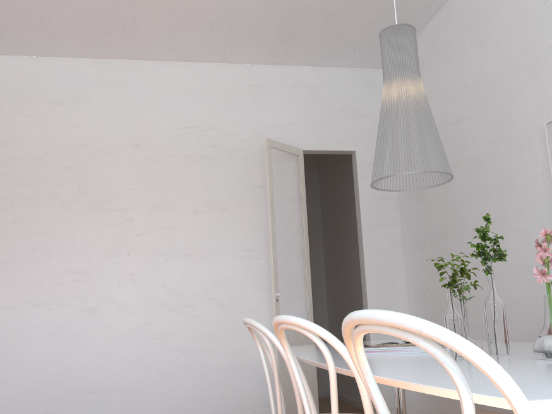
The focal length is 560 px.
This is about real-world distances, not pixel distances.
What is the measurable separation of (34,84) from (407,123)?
3055 millimetres

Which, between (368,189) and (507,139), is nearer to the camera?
(507,139)

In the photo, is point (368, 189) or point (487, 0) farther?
point (368, 189)

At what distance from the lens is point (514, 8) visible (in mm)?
3046

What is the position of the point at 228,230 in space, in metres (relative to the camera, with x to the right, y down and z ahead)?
(-0.35, 0.18, 4.18)

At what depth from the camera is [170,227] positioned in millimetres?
4100

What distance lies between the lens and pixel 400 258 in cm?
441

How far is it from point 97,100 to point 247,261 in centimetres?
164

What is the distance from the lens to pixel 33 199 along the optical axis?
13.0 feet

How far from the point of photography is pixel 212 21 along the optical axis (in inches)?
150

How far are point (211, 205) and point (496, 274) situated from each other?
2.05 metres

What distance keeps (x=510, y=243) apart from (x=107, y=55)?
309 cm

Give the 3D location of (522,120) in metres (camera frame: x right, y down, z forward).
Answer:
(1.29, -0.45, 2.98)

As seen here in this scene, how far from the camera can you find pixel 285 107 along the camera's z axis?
4469 millimetres

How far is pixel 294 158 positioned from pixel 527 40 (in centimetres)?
186

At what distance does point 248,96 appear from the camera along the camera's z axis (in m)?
4.43

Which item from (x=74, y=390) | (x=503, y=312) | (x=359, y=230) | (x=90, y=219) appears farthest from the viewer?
(x=359, y=230)

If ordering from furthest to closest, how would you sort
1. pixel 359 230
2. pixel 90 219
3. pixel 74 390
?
pixel 359 230, pixel 90 219, pixel 74 390

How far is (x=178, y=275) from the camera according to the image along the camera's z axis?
13.3 feet

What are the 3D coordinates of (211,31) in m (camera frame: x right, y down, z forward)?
(-0.45, -1.23, 3.94)

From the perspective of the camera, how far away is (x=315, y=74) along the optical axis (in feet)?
15.0

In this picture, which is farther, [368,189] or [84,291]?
[368,189]

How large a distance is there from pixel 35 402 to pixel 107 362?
525mm
